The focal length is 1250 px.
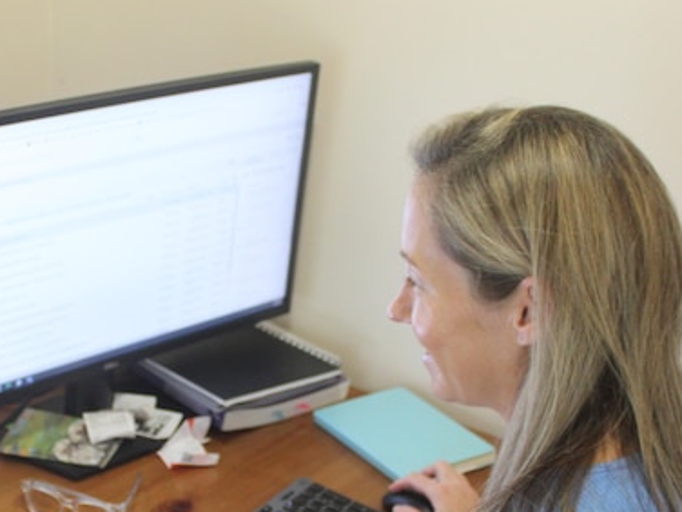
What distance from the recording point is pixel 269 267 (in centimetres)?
176

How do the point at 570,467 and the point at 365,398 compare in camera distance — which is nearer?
the point at 570,467

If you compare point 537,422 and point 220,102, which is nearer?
point 537,422

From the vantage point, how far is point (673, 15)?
1496mm

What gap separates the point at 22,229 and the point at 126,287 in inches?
7.6

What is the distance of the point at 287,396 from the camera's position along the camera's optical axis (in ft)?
5.53

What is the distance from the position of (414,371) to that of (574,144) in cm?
80

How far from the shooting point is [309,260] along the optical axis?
74.0 inches

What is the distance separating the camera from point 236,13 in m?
1.82

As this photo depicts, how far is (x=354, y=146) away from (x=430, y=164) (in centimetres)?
66

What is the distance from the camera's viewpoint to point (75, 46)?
6.49 feet

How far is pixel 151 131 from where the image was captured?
1.51m

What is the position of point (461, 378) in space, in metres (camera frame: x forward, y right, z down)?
(1.15, 0.11, 0.11)

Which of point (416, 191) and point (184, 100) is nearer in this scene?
point (416, 191)

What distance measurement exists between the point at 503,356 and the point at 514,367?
1 centimetres

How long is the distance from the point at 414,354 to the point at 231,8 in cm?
56

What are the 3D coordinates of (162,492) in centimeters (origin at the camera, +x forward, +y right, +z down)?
(150, -22, 29)

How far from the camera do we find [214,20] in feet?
6.03

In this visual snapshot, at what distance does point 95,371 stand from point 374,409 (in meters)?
0.39

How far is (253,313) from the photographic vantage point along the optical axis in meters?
1.77

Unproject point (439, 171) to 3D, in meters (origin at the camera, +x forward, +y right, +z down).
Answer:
(1.11, 0.09, -0.07)
